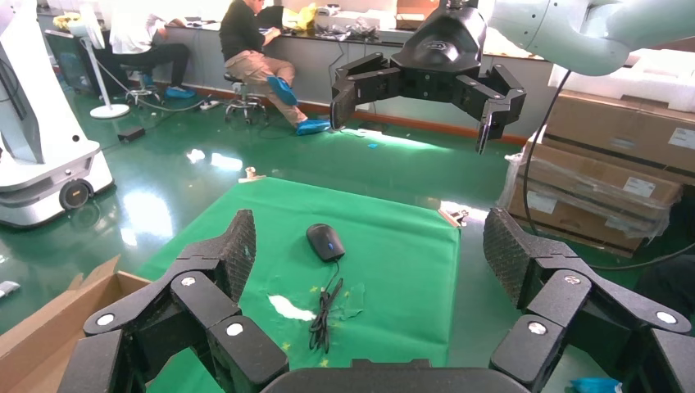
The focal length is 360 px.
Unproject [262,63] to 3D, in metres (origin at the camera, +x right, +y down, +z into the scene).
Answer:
(-0.617, -0.991, 2.558)

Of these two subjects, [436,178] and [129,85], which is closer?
[436,178]

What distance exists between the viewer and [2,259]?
5.000 ft

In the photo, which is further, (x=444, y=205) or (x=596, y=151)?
(x=444, y=205)

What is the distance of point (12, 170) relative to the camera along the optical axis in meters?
1.541

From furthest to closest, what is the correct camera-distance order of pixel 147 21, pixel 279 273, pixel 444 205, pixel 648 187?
pixel 147 21 > pixel 444 205 > pixel 648 187 > pixel 279 273

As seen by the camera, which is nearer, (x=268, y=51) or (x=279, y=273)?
(x=279, y=273)

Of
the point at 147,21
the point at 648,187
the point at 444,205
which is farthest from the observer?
the point at 147,21

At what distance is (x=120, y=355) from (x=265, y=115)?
3.075 m

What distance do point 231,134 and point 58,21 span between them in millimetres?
1545

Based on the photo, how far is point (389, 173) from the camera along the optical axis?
7.499 feet

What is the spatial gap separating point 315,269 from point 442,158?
1.988 meters

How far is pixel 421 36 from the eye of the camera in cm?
30.1

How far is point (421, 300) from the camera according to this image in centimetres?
63.8

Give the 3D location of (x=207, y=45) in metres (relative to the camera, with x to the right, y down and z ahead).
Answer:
(-1.143, -1.265, 2.880)

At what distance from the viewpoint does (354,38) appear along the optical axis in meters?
2.603

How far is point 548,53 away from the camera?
0.462m

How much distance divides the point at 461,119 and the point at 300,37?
4.466 ft

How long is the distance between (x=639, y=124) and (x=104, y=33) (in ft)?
11.110

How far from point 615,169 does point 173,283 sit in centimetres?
176.9

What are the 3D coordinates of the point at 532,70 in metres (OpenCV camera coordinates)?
(1.092, -0.774, 2.103)

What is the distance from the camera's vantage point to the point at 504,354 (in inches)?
2.99

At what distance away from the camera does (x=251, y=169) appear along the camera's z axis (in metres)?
2.178
